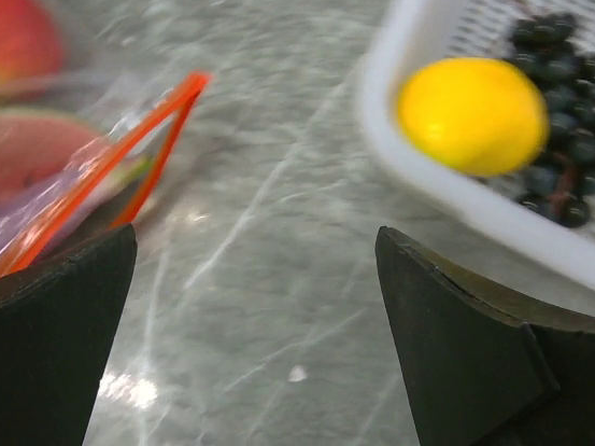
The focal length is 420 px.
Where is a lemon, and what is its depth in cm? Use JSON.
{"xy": [471, 112], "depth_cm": 19.3}
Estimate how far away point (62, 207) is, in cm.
23.2
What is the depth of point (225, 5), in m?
0.308
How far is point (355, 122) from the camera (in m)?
0.286
